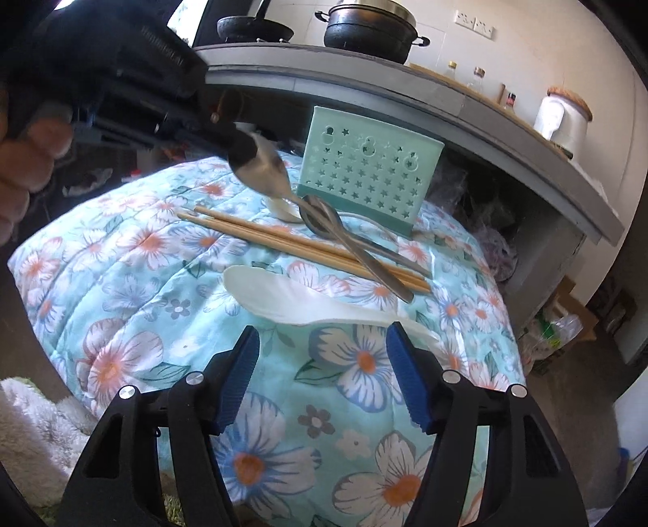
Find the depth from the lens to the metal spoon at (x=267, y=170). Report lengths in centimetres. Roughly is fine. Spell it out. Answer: fourteen centimetres
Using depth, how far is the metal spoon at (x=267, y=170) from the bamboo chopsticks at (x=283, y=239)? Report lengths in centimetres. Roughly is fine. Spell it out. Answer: ten centimetres
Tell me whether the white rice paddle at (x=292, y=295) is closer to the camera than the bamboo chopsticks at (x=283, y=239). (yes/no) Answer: yes
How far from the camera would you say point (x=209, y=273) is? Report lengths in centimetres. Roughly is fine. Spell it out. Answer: eighteen centimetres
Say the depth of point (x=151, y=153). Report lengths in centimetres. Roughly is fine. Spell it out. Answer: seventy-one centimetres
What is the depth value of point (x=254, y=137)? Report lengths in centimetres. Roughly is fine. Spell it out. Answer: fourteen centimetres
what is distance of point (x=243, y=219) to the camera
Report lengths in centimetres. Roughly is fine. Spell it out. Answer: twenty-four centimetres
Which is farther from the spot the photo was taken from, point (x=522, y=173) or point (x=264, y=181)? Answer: point (x=522, y=173)
